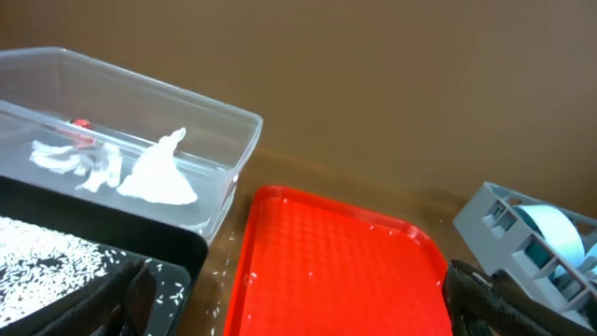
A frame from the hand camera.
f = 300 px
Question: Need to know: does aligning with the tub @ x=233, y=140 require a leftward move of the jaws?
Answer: yes

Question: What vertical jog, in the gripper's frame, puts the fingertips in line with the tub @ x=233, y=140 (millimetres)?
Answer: Move 89 mm down.

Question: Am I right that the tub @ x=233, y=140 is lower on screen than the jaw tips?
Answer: No.

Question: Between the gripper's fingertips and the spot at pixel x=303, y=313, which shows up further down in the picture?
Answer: In the picture, the spot at pixel x=303, y=313 appears further down.

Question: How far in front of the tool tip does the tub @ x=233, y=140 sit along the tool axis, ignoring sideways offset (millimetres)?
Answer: Roughly 356 mm ahead of the tips.

